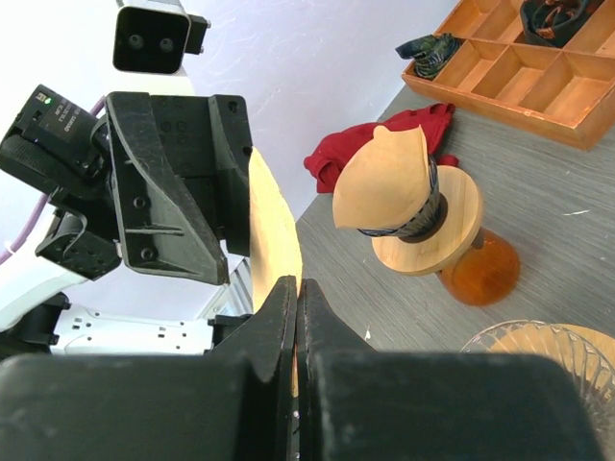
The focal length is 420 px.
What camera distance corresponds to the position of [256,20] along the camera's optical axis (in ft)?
2.287

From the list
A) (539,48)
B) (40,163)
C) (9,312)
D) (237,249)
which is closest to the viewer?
(237,249)

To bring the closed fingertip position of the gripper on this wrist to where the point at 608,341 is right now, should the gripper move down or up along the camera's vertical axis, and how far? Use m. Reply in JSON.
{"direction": "down", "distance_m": 0.049}

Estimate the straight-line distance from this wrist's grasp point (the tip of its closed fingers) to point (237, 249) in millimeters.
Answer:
113

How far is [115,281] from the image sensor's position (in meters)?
0.810

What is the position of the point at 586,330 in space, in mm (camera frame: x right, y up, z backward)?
(181, -65, -268)

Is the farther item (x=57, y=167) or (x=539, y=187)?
(x=539, y=187)

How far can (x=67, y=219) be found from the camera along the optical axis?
346mm

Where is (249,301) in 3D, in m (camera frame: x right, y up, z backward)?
(-0.115, -0.140, -0.818)

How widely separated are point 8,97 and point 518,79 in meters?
0.754

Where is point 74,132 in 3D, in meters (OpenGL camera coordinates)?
(-0.162, 0.069, -0.287)

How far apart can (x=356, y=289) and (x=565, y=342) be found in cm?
37.2

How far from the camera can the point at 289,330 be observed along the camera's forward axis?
94 mm

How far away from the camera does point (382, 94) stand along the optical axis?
33.24 inches

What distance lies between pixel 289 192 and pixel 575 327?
64.7 centimetres

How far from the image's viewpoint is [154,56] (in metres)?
0.253

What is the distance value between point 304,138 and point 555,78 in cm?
44.0

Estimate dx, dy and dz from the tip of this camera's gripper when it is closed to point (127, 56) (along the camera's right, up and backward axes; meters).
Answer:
(-0.103, 0.123, -0.096)

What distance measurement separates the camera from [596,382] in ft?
0.777

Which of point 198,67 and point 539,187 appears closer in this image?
point 539,187

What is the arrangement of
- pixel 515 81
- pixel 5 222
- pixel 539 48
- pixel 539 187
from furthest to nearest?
pixel 5 222 → pixel 515 81 → pixel 539 48 → pixel 539 187

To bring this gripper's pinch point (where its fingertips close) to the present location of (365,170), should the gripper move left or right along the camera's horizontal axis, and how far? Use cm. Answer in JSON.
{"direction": "right", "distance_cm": 6.0}

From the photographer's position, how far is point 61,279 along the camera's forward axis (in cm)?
39.4

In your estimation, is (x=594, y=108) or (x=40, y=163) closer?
(x=40, y=163)

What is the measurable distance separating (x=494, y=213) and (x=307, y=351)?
0.502m

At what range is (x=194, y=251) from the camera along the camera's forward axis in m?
0.203

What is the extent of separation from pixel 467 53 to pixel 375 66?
205 mm
